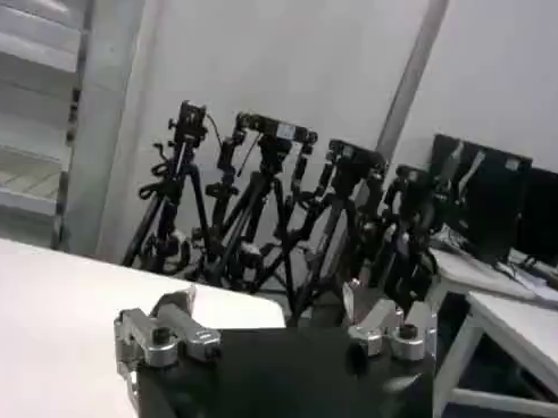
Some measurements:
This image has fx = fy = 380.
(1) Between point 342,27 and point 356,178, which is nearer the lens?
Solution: point 356,178
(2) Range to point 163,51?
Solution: about 1.39 m
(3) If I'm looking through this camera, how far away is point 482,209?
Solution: about 1.36 m
